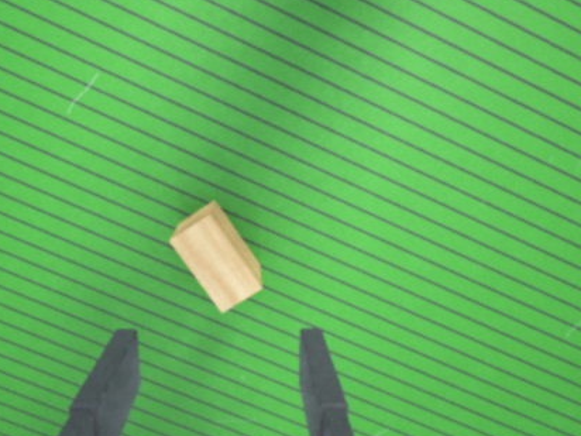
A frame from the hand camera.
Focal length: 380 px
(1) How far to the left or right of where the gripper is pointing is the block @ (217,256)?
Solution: Maybe 0.8 cm to the left.
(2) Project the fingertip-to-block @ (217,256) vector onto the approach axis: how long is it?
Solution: The block @ (217,256) is 10.1 cm ahead.
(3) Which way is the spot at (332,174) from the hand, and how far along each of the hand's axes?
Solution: 6.6 cm to the right, 4.0 cm up and 13.6 cm forward to get there.
